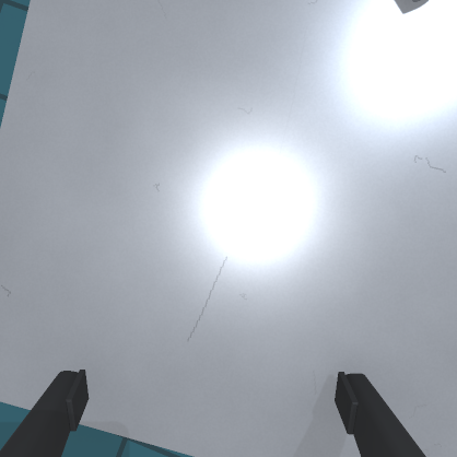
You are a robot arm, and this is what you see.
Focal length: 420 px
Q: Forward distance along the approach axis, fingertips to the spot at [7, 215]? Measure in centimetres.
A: Still 3 centimetres.
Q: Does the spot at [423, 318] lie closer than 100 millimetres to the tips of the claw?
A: yes
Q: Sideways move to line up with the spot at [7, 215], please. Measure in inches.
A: Just about 3 inches left.
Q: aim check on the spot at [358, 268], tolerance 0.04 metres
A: no
